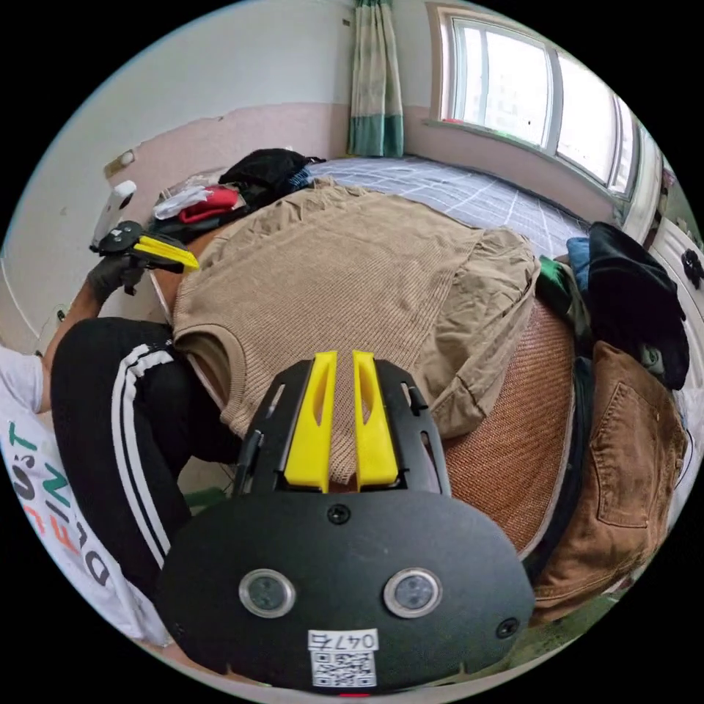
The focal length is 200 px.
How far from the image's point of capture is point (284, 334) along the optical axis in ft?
1.071

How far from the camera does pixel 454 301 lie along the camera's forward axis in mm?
361

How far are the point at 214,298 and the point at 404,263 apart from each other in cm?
43.0

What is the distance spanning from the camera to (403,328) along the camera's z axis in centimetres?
32.9

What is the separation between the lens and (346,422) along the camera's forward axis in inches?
9.71

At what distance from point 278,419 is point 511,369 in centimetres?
36.4

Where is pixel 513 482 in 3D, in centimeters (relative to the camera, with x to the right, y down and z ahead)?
(21.8, 16.9, 20.0)

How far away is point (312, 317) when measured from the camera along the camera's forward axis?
0.345 m

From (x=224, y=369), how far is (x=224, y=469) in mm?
799

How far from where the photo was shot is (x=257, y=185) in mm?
641

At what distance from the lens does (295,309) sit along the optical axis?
0.354m

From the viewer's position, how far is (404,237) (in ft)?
1.629

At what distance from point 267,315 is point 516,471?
0.470 m

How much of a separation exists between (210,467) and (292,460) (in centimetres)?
110.6

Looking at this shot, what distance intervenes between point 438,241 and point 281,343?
491 millimetres

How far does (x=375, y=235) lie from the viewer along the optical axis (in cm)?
49.8

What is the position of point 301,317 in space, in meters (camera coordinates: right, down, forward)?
(-0.091, -0.072, 0.345)

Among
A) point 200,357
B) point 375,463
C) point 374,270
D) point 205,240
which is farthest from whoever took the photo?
point 205,240

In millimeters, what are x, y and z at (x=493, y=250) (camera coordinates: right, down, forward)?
(373, -289, 432)

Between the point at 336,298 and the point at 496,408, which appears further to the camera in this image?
the point at 336,298

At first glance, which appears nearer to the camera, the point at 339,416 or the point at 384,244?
the point at 339,416

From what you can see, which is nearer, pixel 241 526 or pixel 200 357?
pixel 241 526

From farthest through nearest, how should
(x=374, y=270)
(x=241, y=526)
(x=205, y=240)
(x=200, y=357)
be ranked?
1. (x=205, y=240)
2. (x=374, y=270)
3. (x=200, y=357)
4. (x=241, y=526)
